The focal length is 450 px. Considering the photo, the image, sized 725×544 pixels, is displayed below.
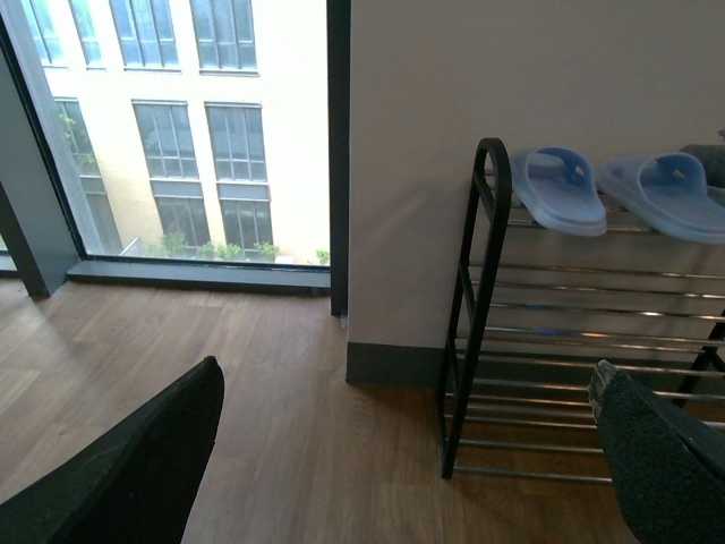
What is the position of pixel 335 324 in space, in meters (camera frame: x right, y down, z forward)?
(-0.063, 0.112, 1.098)

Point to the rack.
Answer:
(589, 341)

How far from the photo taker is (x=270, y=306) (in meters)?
1.155

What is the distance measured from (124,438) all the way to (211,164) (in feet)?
4.069

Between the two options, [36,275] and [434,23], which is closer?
[434,23]

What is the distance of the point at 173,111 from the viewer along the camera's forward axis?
1.140 meters

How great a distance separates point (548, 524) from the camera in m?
0.684

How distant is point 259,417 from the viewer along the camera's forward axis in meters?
0.850

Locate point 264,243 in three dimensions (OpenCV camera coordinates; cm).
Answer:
(-28.1, -10.1, 130.4)

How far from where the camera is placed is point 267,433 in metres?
0.818

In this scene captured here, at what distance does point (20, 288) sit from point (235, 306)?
617 millimetres

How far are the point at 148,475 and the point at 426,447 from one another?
30.85 inches

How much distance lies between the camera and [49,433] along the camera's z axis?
0.834 meters

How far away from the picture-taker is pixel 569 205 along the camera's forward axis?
48.5 centimetres

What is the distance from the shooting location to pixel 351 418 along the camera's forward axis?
84.7 cm

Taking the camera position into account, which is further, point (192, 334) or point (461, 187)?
point (192, 334)

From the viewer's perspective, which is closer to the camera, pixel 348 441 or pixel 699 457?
pixel 699 457

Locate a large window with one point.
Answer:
(182,126)

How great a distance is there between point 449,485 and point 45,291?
1173 mm
